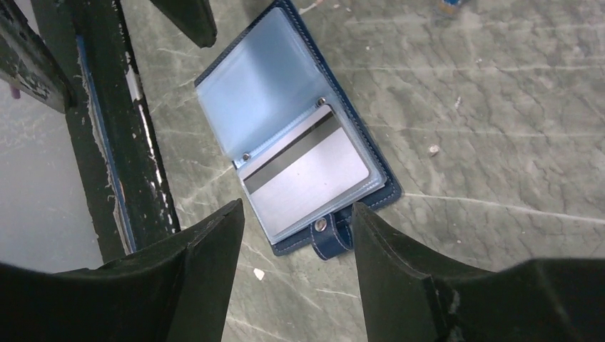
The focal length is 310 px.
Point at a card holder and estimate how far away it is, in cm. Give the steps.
Position in the image: (263, 85)
Edge pixels: (236, 169), (350, 102)
Apparent size = sqrt((350 - 236)^2 + (169 - 102)^2) = 132 px
Real size ≈ 9.8 cm
Depth = focal length * real size / apparent size = 310 * 9.8 / 132 = 23.0 cm
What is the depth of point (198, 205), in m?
0.268
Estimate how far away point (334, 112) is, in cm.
19.5
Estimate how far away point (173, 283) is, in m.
0.071
